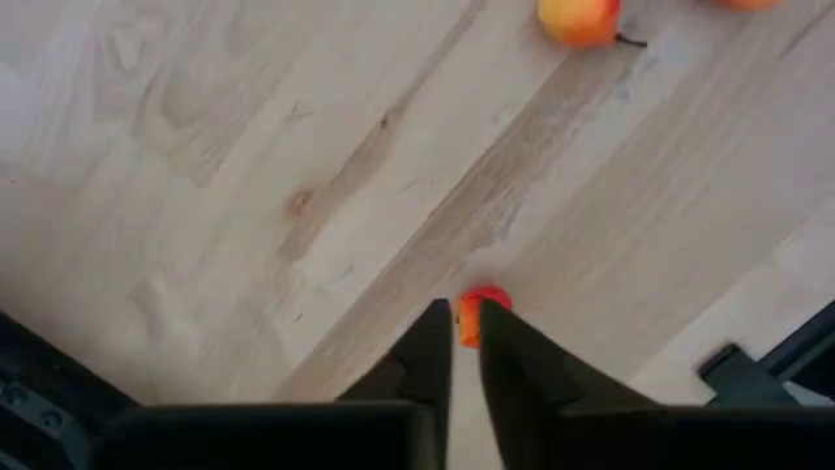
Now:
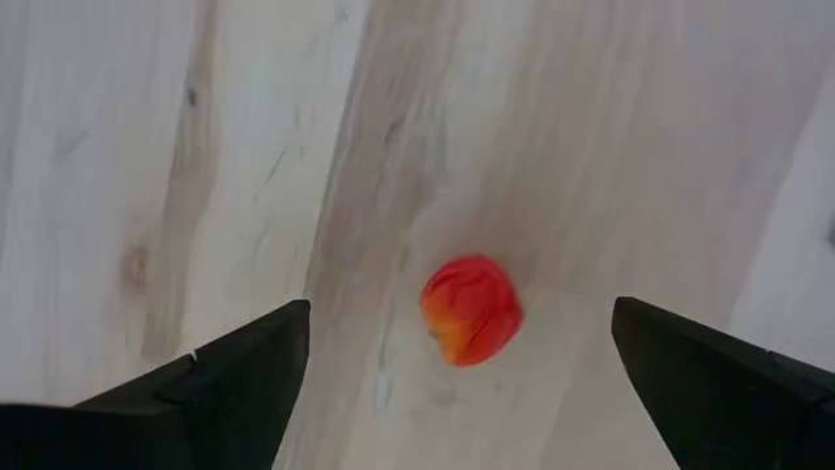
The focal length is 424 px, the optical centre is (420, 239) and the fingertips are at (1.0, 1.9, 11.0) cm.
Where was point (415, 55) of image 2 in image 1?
[524, 160]
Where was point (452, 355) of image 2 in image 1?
[462, 336]
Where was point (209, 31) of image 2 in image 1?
[414, 92]
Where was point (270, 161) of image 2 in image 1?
[411, 179]
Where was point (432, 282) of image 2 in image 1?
[469, 294]
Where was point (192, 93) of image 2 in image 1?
[385, 120]
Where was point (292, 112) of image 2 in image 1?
[437, 159]
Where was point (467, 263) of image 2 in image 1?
[491, 292]
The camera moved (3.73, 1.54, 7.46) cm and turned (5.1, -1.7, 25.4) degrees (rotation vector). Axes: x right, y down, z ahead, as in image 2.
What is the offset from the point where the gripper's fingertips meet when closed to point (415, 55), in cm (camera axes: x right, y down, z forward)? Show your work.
Same point in image 1: (524, 160)
Lens distortion: small
Corrected for the turn = (524, 160) rotated by (-5.1, 1.7, -25.4) degrees = (500, 158)
Parallax in y = 158 - 55 = 103 px
Pixels from centre = 158 - 239 = -81 px
Depth = (focal length · move down - pixels from centre · move ahead) / parallax = (424 · 1.54 - (-81) · 7.46) / 103 = (652.96 - (-604.26)) / 103 = 1257.22 / 103 = 12.2 cm
Right of the camera = (x - centre x) · depth / focal length = (415 - 420) · 12.2 / 424 = -0.1 cm
Down from the camera = (y - centre y) · depth / focal length = (55 - 239) · 12.2 / 424 = -5.3 cm
Offset = (right, down, depth) - fingertips = (-0.1, -5.3, 12.2) - (1.0, 1.9, 11.0) = (-1.1, -7.2, 1.2) cm
If I closed now, would that point be between the fingertips? no
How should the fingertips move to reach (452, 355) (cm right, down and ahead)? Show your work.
Same point in image 1: (462, 336)
Lens distortion: small
Corrected for the turn = (462, 336) rotated by (-5.1, 1.7, -25.4) degrees = (522, 345)
Parallax in x = 522 - 452 = 70 px
Pixels from centre = 522 - 420 = 102 px
Depth = (focal length · move right - pixels from centre · move ahead) / parallax = (424 · 3.73 - 102 · 7.46) / 70 = (1581.52 - 760.92) / 70 = 820.6 / 70 = 11.7 cm
Right of the camera = (x - centre x) · depth / focal length = (452 - 420) · 11.7 / 424 = 0.9 cm
Down from the camera = (y - centre y) · depth / focal length = (355 - 239) · 11.7 / 424 = 3.2 cm
Offset = (right, down, depth) - fingertips = (0.9, 3.2, 11.7) - (1.0, 1.9, 11.0) = (-0.1, 1.3, 0.7) cm
If I closed now, would that point be between the fingertips? maybe
